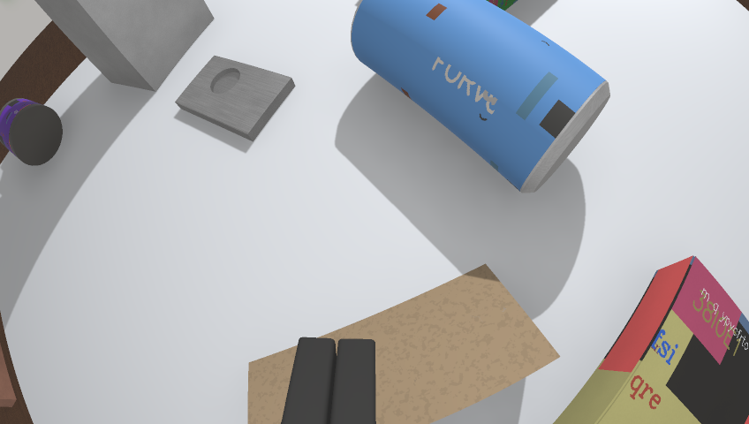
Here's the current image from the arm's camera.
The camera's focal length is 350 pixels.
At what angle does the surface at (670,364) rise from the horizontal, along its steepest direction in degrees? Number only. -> 0
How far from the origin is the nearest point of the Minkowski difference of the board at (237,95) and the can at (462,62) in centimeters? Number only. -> 5
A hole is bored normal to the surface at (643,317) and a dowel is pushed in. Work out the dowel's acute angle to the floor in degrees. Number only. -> 0
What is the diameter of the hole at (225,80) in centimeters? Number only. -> 2
